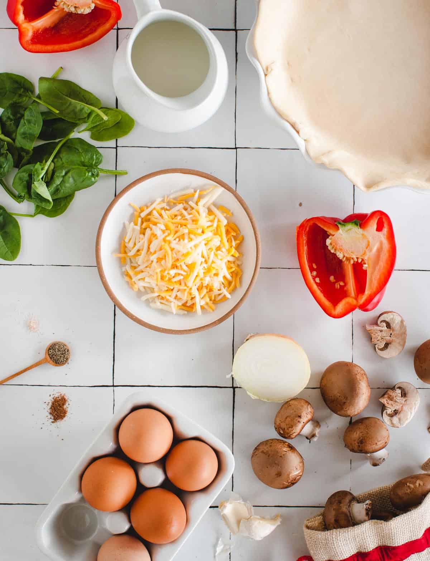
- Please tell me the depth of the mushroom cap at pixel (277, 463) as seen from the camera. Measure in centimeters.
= 64.2
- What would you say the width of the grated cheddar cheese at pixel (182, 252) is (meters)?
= 0.101
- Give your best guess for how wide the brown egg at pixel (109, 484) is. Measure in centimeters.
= 4.4
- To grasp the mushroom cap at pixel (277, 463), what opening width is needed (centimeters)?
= 4.6
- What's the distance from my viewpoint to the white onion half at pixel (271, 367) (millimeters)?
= 656
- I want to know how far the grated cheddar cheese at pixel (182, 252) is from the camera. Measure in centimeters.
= 62.7
